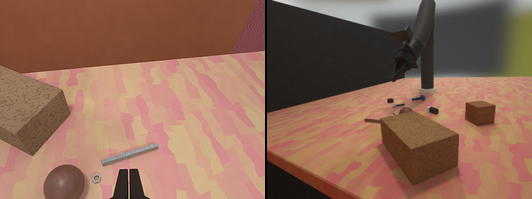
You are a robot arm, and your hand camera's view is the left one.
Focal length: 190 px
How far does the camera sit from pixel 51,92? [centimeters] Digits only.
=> 25.0
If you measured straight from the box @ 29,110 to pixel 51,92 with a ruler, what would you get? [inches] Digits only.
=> 1.5
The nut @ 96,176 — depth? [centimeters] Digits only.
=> 22.8
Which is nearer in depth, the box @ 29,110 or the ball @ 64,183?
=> ball
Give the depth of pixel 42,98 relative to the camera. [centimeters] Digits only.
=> 24.1
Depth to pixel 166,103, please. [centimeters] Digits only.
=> 31.9
